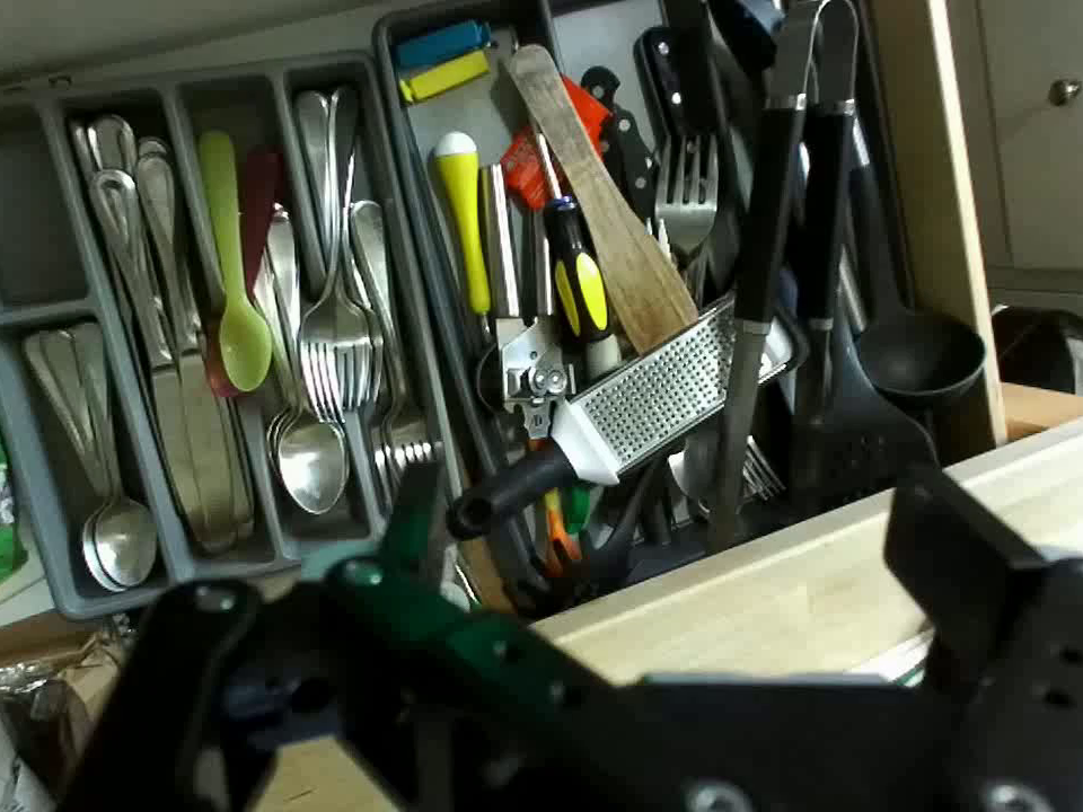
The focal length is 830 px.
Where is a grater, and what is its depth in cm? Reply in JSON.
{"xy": [658, 388], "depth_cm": 55.8}
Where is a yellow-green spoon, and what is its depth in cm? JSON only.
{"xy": [243, 340], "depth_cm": 51.5}
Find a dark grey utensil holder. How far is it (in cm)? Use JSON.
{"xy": [9, 214], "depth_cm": 49.3}
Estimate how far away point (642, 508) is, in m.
0.592
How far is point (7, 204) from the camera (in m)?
0.492
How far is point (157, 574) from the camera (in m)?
0.520
